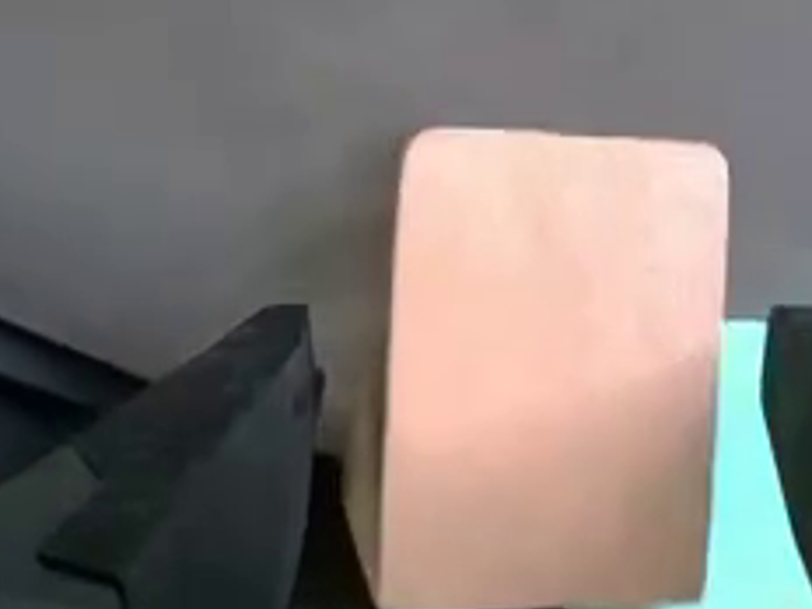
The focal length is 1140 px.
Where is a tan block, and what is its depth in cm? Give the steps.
Position in the image: (526, 460)
Opposite edges: (520, 605), (552, 134)
Size in pixels = sqrt((552 - 520)^2 + (605 - 134)^2) = 472 px
Physical size: about 4.1 cm
Distance from the camera = focal length * physical size / size in pixels = 1140 * 4.1 / 472 = 9.9 cm
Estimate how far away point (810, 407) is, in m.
0.091
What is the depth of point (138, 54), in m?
0.095
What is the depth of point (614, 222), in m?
0.099
